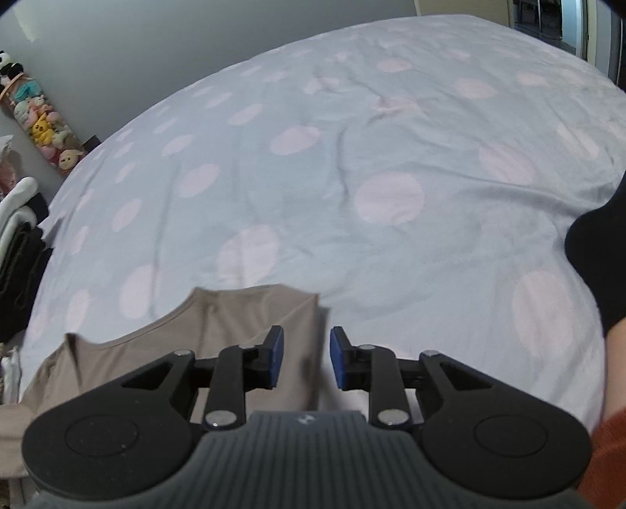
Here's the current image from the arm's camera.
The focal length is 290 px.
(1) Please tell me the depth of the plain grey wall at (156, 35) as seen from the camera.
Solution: 114.7 centimetres.
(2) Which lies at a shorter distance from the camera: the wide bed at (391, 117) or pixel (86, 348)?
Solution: That's pixel (86, 348).
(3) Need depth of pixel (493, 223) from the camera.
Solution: The camera is 22.9 centimetres from pixel (493, 223).
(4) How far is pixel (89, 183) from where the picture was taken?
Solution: Roughly 62.0 centimetres from the viewpoint.
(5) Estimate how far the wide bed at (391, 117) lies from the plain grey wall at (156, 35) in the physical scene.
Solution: They're about 171.6 centimetres apart.
